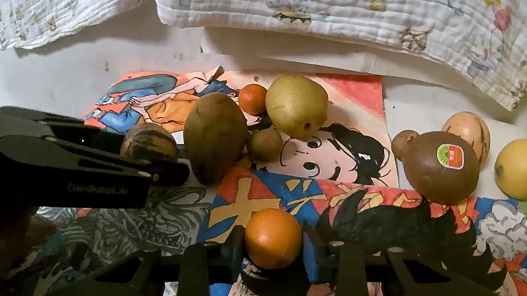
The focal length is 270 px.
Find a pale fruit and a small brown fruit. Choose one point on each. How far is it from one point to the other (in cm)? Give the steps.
Pale fruit: pixel (465, 131), depth ≈ 18.8 cm
Small brown fruit: pixel (264, 144), depth ≈ 21.6 cm
Offset in the image plane ≈ 17.0 cm
Depth offset = 21.6 - 18.8 = 2.8 cm
Distance = √(offset in the image plane² + depth offset²) = √(17.0² + 2.8²) = 17.2 cm
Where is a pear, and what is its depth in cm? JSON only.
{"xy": [295, 105], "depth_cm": 22.0}
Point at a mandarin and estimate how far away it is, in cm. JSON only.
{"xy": [254, 98], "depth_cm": 26.7}
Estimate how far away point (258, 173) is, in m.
0.21
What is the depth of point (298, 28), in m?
0.24
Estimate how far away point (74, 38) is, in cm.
33.1
